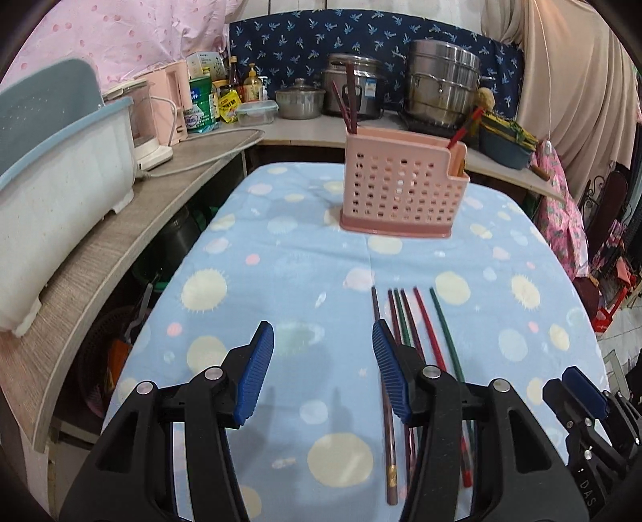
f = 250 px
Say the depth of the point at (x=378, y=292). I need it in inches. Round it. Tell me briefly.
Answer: Depth: 11 inches.
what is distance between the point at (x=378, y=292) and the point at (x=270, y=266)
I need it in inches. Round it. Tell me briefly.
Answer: Somewhere around 5 inches.
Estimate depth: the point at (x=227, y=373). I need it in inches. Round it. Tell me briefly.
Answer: Close to 3 inches.
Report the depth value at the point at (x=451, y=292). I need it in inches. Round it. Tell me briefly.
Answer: 11 inches from the camera.
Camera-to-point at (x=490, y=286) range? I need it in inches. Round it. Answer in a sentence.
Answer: The point at (x=490, y=286) sits about 11 inches away.
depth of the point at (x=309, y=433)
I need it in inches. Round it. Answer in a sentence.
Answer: The point at (x=309, y=433) sits about 7 inches away.
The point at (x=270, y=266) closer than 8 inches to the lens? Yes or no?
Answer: no
